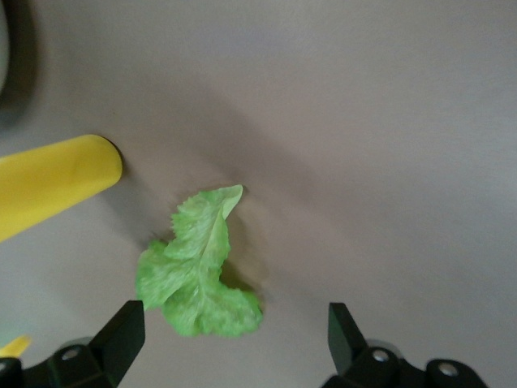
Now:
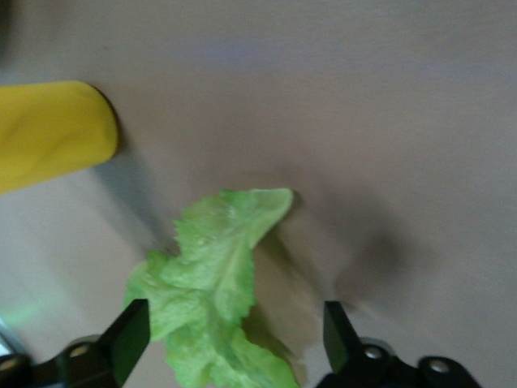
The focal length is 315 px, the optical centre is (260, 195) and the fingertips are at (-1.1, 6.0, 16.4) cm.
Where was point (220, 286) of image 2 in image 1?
[204, 251]
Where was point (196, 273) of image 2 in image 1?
[188, 247]
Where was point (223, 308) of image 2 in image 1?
[209, 262]
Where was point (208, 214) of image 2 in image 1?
[193, 207]
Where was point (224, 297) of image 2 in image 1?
[208, 256]
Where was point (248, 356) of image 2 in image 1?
[227, 297]
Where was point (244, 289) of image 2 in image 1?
[223, 244]
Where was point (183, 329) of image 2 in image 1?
[178, 294]
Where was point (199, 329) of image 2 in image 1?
[190, 289]
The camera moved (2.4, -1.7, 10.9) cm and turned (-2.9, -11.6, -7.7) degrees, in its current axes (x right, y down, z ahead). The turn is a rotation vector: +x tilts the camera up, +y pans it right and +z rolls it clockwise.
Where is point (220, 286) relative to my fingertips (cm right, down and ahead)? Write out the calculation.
In image 1: (204, 251)
Lens distortion: small
Without the rotation = (204, 251) rotated by (2.9, 11.6, 7.7) degrees = (263, 230)
Disparity in y = 230 - 286 = -56 px
Pixels from centre = 230 - 195 = 35 px
Depth = (focal length * move down - pixels from centre * move ahead) / disparity = (315 * (-1.7) - 35 * 10.9) / (-56) = (-535.5 - 381.5) / (-56) = -917 / (-56) = 16.4 cm
Right of the camera = (x - centre x) * depth / focal length = (220 - 260) * 16.4 / 315 = -2.1 cm
Down from the camera = (y - centre y) * depth / focal length = (286 - 195) * 16.4 / 315 = 4.7 cm
From the fingertips = (right, down, depth) - fingertips = (-2.1, 4.7, 16.4) - (-1.1, 6.0, 16.4) = (-1.0, -1.3, 0.0) cm
Would closing now pinch that exact spot? maybe
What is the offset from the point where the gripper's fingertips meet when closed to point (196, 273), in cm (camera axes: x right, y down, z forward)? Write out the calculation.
In image 1: (188, 247)
Lens distortion: small
Without the rotation = (188, 247) rotated by (2.9, 11.6, 7.7) degrees = (248, 224)
Disparity in x = 248 - 196 = 52 px
Pixels from centre = 248 - 260 = -12 px
Depth = (focal length * move right - pixels from centre * move ahead) / disparity = (315 * 2.4 - (-12) * 10.9) / 52 = (756 - (-130.8)) / 52 = 886.8 / 52 = 17.1 cm
Right of the camera = (x - centre x) * depth / focal length = (196 - 260) * 17.1 / 315 = -3.5 cm
Down from the camera = (y - centre y) * depth / focal length = (273 - 195) * 17.1 / 315 = 4.2 cm
From the fingertips = (right, down, depth) - fingertips = (-3.5, 4.2, 17.1) - (-1.1, 6.0, 16.4) = (-2.4, -1.8, 0.7) cm
Would closing now pinch that exact spot? maybe
